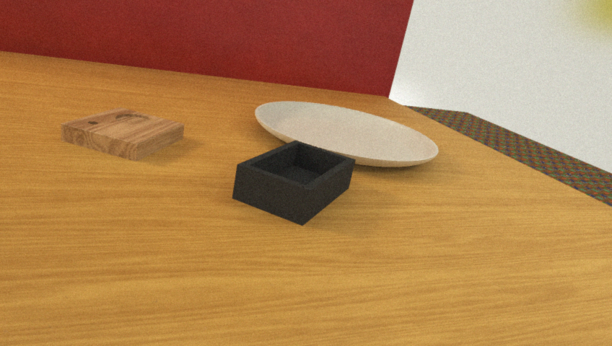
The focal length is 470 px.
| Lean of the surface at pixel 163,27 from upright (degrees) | 0 |
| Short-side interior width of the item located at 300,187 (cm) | 5.6 |
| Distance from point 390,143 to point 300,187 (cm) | 33.8 |
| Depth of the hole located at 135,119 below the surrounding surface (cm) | 0.3 |
